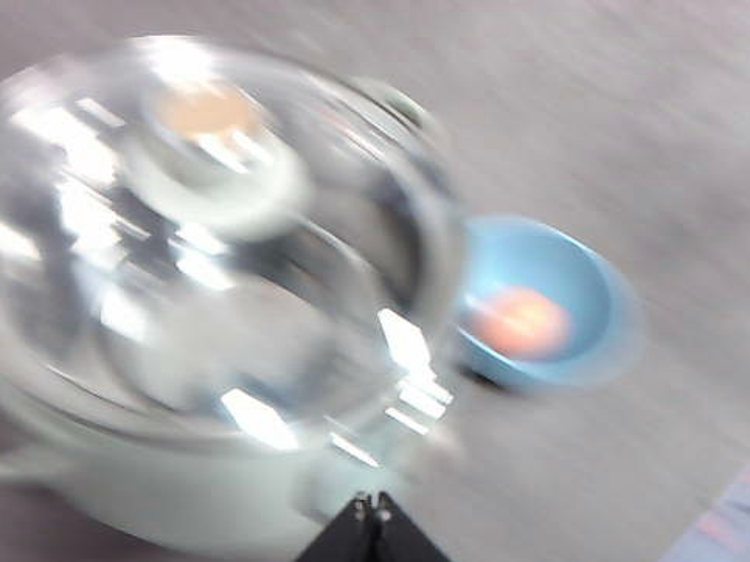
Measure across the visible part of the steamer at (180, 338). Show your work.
Physical span ≈ 26.5 cm
Opposite edges: (137, 536), (243, 50)
Apparent span = sqrt((243 - 137)^2 + (536 - 50)^2) = 497 px
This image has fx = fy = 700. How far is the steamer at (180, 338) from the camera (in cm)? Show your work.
Depth = focal length * physical span / apparent span = 700 * 26.5 / 497 = 37.3 cm
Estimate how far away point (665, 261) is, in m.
0.550
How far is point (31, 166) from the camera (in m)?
0.360
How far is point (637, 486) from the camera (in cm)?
44.1
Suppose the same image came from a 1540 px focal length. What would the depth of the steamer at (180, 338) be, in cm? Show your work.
Depth = focal length * physical span / apparent span = 1540 * 26.5 / 497 = 82.1 cm
